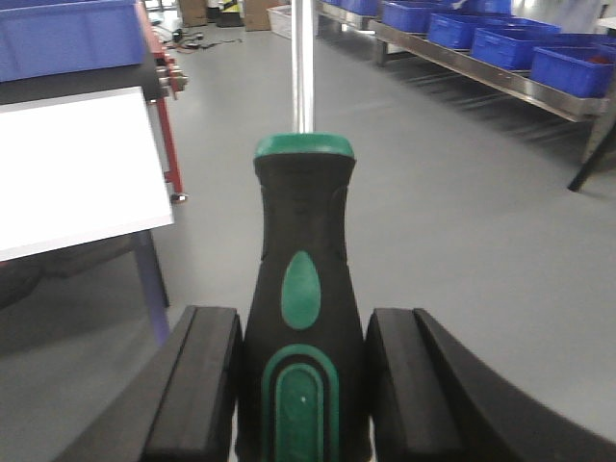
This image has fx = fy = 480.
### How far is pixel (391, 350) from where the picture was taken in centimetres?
9.2 cm

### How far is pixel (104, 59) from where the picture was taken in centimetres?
129.4 cm

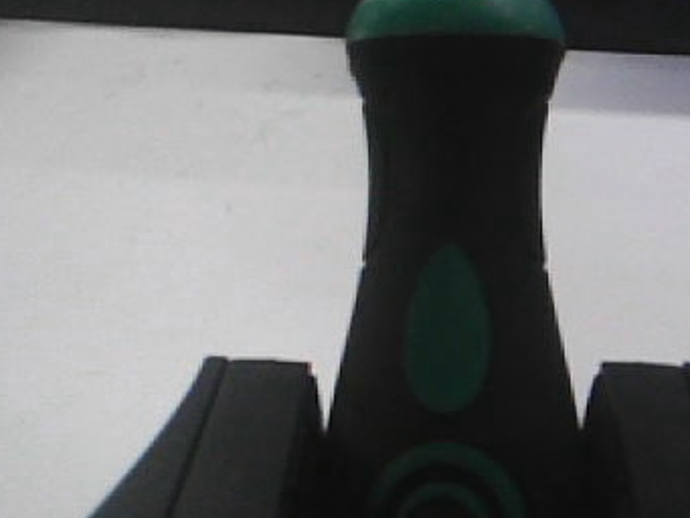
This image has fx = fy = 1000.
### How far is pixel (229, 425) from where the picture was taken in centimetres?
9.6 cm

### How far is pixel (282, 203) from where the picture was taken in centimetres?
62.5 cm

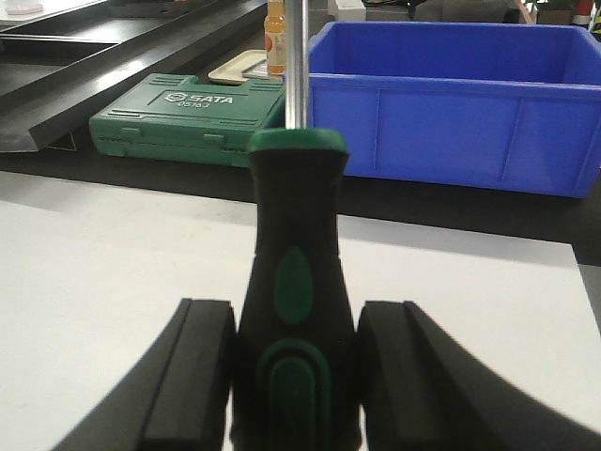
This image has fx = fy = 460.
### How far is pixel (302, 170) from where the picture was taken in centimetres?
10.1 cm

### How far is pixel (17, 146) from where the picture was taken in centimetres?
80.2 cm

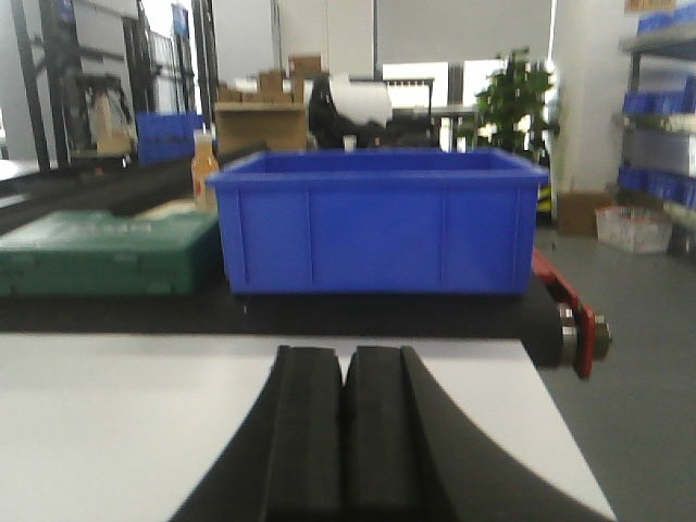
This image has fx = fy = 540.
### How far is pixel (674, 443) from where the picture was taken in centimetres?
171.3 cm

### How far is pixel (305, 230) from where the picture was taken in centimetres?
77.0 cm

